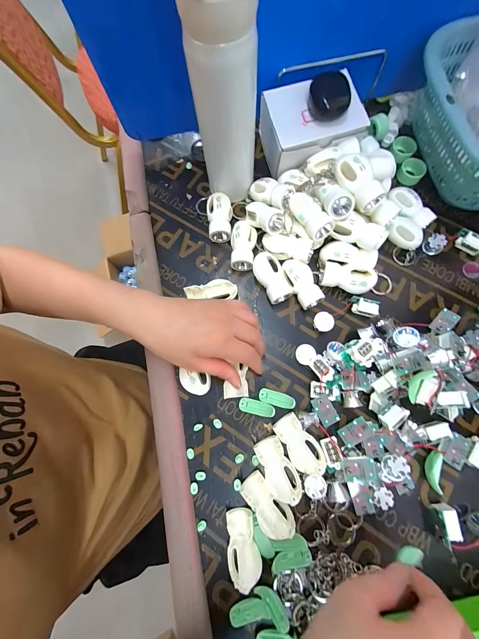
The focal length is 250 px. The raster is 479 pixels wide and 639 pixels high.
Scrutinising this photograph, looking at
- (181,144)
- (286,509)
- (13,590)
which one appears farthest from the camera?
(181,144)

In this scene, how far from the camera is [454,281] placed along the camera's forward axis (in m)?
0.326

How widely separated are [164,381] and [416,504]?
31.1 cm

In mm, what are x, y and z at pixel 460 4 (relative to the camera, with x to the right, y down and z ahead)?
(255, -362, 286)

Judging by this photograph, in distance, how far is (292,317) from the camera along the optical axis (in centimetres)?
32.3

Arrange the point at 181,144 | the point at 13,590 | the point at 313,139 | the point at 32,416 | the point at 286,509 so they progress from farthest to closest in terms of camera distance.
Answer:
the point at 181,144
the point at 313,139
the point at 286,509
the point at 32,416
the point at 13,590

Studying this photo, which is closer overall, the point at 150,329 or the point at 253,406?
the point at 150,329

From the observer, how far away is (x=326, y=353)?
0.283 m

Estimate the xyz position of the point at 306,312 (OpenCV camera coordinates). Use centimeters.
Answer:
(8.7, -0.9, 32.2)

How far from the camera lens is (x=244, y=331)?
0.252m

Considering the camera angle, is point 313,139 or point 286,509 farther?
point 313,139

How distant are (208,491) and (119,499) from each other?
0.116 meters

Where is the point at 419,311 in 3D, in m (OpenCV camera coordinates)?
(0.231, -0.011, 0.320)

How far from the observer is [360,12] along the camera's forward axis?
26.7cm

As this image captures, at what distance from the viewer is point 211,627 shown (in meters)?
0.246

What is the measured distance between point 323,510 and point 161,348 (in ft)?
0.804

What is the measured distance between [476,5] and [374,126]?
0.449ft

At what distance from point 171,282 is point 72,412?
19.1 centimetres

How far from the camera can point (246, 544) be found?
25.9 centimetres

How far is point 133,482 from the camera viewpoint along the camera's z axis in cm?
32.3

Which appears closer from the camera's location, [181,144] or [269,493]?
[269,493]

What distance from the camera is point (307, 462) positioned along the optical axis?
273 mm

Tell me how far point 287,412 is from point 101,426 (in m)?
0.228
